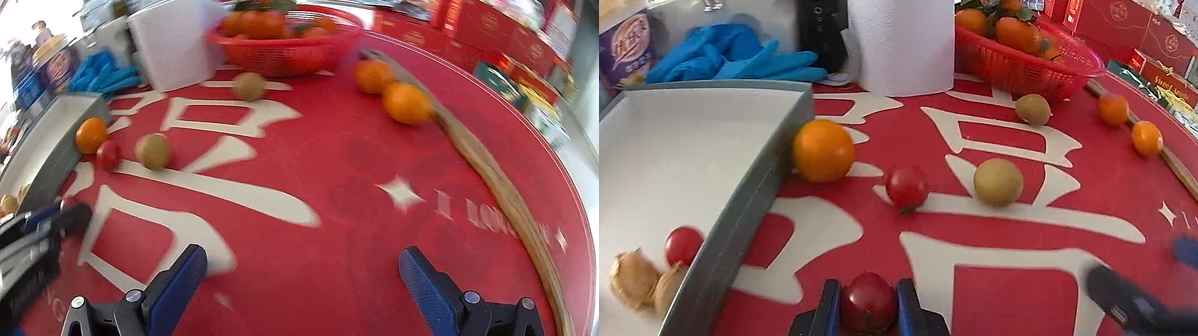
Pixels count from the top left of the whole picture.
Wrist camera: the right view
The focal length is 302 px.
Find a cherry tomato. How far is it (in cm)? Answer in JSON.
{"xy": [866, 301], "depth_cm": 10.7}
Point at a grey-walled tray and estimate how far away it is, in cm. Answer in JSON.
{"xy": [756, 193], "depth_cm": 13.5}
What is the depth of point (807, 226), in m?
0.15
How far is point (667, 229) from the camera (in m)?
0.15
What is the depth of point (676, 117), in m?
0.21
